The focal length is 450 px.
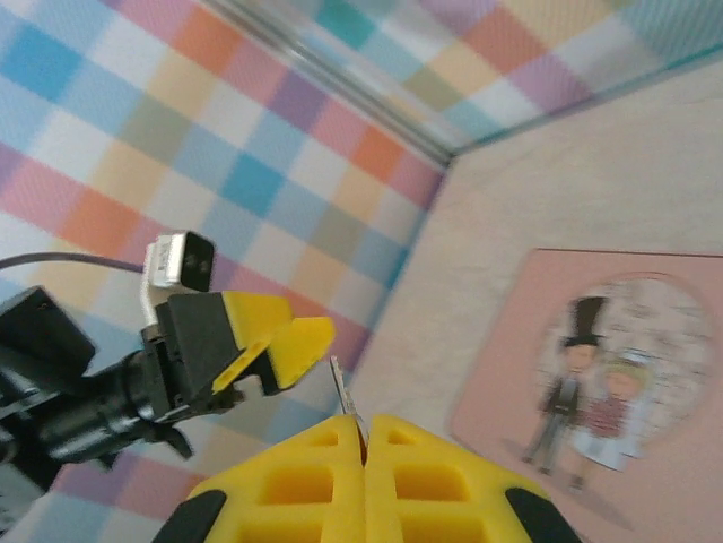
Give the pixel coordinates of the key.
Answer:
(346, 396)

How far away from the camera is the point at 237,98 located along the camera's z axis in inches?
29.71

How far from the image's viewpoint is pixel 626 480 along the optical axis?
0.23 meters

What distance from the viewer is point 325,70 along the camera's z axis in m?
0.79

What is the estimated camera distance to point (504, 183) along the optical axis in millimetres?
640

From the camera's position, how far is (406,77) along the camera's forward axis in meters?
0.73

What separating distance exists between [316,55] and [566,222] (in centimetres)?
52.9

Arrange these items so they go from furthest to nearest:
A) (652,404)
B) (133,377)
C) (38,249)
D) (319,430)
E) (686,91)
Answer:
(38,249)
(686,91)
(133,377)
(652,404)
(319,430)

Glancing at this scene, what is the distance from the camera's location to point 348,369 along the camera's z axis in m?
0.84

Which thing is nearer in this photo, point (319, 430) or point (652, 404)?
point (319, 430)

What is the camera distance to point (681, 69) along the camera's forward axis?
1.510 ft

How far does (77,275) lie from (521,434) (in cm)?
66.2

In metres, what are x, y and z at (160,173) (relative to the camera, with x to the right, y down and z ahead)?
(-0.316, -0.160, 0.714)

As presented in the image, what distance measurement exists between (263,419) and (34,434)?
1.677 feet

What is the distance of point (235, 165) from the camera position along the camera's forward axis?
2.481 feet

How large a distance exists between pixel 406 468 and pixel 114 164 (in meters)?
0.76

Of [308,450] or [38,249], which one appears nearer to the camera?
[308,450]

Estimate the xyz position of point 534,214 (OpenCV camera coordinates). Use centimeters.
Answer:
(22.1, -7.3, 54.8)
